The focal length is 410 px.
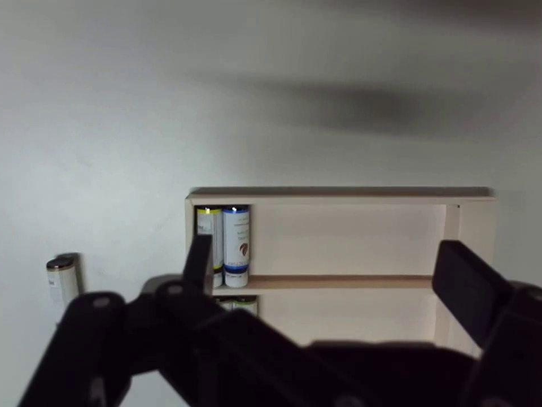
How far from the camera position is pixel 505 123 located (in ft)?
1.340

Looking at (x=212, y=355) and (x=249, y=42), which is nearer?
(x=212, y=355)

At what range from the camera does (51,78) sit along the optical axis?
359 millimetres

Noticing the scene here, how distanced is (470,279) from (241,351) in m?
0.090

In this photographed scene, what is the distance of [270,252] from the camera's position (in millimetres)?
410

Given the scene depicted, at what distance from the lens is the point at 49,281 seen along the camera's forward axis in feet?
1.229

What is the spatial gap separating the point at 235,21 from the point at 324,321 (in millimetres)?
300

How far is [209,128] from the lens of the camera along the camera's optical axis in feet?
1.254

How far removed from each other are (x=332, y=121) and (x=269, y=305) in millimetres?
190

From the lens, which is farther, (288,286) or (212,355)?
(288,286)

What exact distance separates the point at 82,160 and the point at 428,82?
329 mm

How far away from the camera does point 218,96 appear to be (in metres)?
0.377

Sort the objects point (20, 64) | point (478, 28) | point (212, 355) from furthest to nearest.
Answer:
point (478, 28), point (20, 64), point (212, 355)

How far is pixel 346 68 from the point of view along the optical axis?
38.4cm

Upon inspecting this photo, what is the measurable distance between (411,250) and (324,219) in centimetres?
9.3

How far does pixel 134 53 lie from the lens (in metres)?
0.362

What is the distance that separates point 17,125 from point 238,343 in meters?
0.369

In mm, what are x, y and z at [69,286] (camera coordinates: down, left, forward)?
(78, 189, 379)

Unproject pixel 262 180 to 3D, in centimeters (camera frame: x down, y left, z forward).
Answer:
(-2.2, 0.9, 39.7)

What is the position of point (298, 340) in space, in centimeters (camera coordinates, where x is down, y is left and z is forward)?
(14.0, -2.8, 42.7)

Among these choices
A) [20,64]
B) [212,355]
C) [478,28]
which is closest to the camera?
[212,355]

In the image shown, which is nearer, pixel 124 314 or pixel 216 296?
pixel 124 314

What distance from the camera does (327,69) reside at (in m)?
0.382
